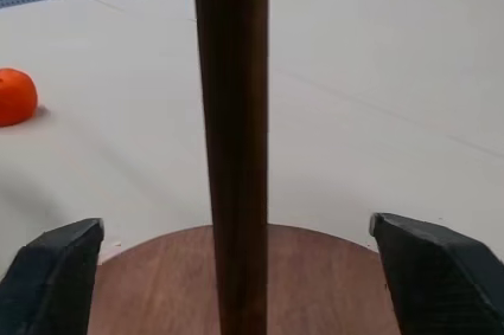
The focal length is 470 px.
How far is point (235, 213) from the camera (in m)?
0.085
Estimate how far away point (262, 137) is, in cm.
8.0
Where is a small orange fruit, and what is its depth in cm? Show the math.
Pixel: (5, 95)
Edges: (0, 69), (11, 124)
Size in pixels = √((11 − 0)² + (124 − 69)²) = 56 px
Physical size ≈ 3.8 cm
Distance from the camera = focal length × physical size / size in pixels = 470 × 3.8 / 56 = 31.9 cm
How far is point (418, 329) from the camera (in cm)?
8.2
